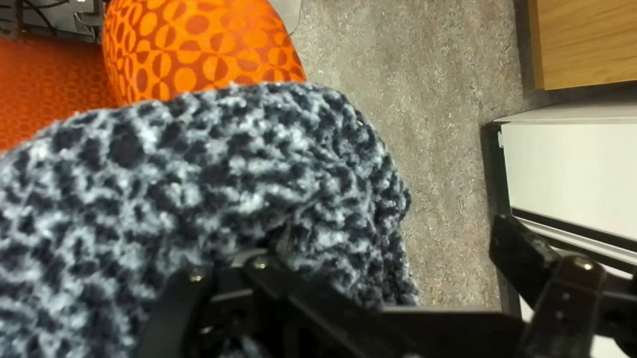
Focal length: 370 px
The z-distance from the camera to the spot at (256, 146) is 13 cm.
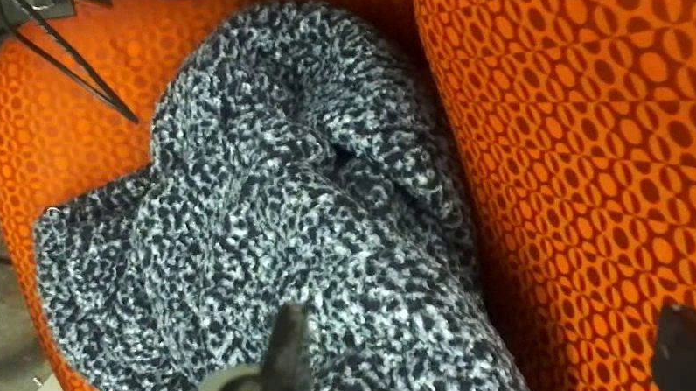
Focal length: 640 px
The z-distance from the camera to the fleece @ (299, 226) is 43 cm.
